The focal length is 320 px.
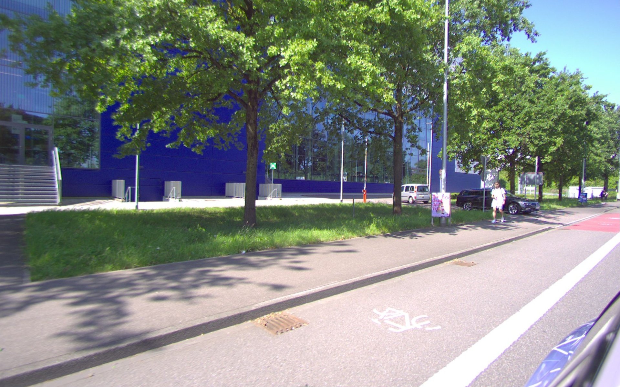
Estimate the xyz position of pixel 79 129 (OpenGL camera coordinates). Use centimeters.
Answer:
(-1963, 502, -2787)

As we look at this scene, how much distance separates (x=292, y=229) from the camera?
922 cm

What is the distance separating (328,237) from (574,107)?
2924cm

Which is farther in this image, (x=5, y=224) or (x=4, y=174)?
(x=4, y=174)

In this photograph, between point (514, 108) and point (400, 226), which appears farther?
point (514, 108)

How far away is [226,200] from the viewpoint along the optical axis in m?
22.4

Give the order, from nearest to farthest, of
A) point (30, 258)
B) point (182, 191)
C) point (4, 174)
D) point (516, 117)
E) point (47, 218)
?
point (30, 258) < point (47, 218) < point (4, 174) < point (182, 191) < point (516, 117)

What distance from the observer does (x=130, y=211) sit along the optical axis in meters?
13.0

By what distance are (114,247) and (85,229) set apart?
104 inches

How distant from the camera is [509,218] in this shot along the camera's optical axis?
612 inches

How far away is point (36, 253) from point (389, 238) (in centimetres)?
769

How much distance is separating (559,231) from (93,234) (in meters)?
15.3

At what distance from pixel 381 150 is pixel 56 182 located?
1902 cm

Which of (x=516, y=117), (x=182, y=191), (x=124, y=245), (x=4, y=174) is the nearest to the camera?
(x=124, y=245)

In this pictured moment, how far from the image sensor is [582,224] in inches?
583

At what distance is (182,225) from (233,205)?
6.29m

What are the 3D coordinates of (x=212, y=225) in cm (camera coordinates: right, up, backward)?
(-314, -115, -1077)

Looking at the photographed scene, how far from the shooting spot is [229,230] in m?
9.48

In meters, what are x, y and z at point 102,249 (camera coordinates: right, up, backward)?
(-3.83, -1.09, -6.05)

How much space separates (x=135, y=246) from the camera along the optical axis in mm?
6731

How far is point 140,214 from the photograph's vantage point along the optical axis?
39.9 ft

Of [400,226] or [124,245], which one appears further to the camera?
[400,226]

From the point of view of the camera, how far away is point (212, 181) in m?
25.0
